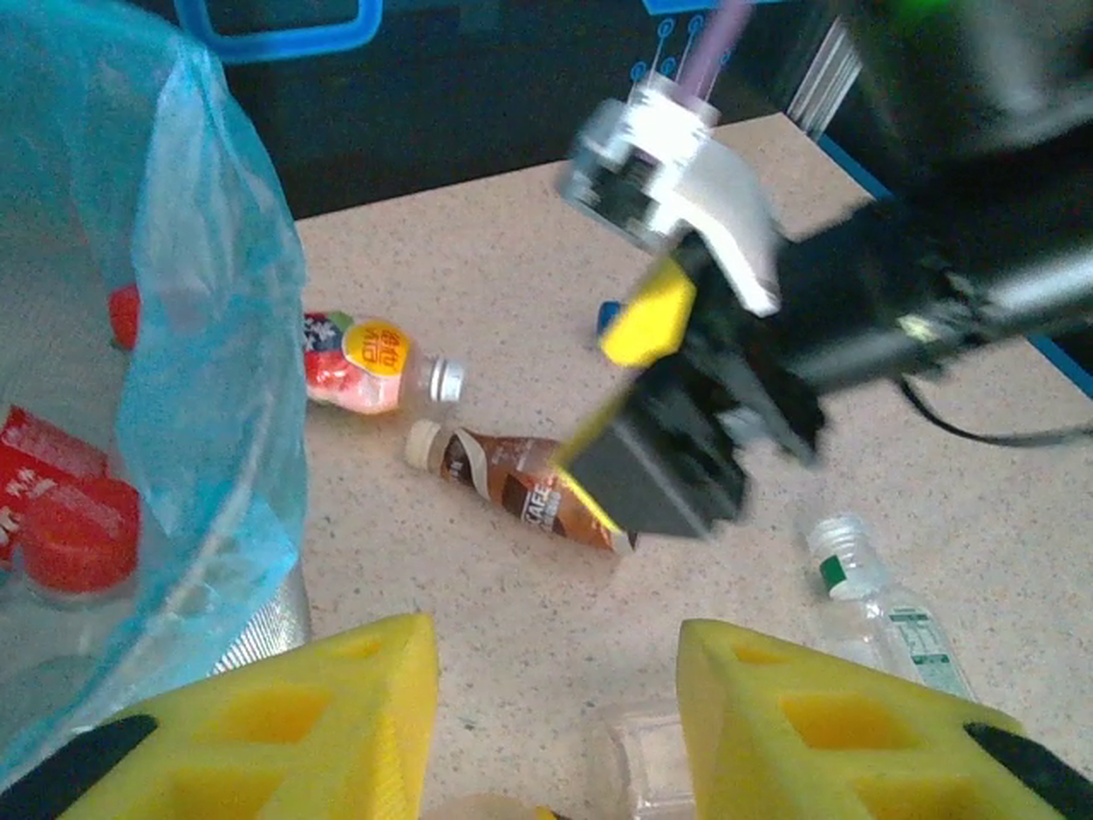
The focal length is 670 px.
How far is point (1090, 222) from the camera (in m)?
0.166
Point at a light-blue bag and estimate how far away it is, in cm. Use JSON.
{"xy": [183, 192], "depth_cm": 16.8}
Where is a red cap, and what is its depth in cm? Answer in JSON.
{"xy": [81, 528], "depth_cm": 17.9}
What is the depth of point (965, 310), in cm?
18.7
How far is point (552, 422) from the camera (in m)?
0.502
